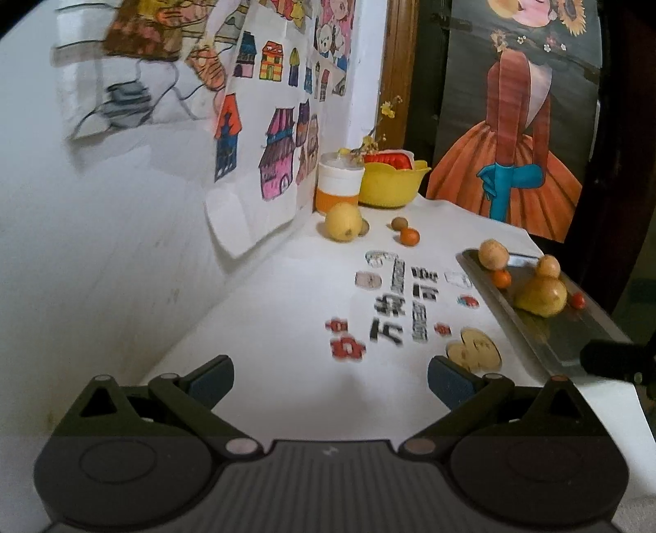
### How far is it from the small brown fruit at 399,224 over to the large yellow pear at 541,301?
Best guess: 282 millimetres.

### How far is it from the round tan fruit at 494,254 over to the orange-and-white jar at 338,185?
Best guess: 283 millimetres.

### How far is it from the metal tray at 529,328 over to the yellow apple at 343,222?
Best guess: 289 millimetres.

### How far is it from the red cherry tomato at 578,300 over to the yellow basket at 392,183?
Best guess: 402 millimetres.

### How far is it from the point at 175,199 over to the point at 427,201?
Best guess: 655 millimetres.

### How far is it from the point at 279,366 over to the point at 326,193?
Best guess: 369 millimetres.

